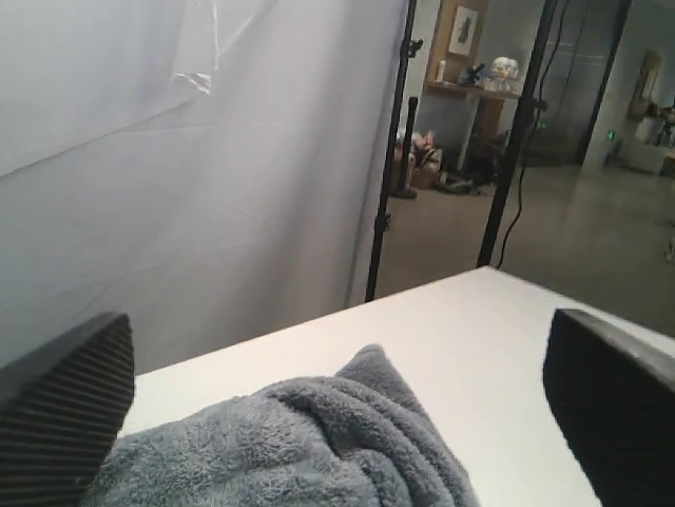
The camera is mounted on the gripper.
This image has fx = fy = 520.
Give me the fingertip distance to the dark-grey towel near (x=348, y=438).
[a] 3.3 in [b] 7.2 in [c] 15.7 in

b

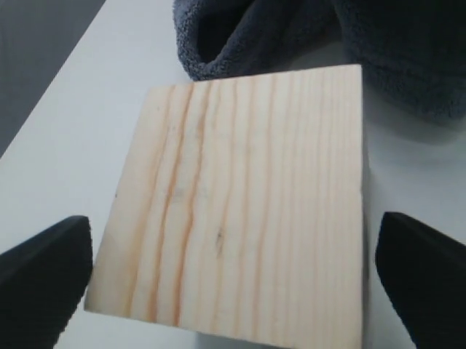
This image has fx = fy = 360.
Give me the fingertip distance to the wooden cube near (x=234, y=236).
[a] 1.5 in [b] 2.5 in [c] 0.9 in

c

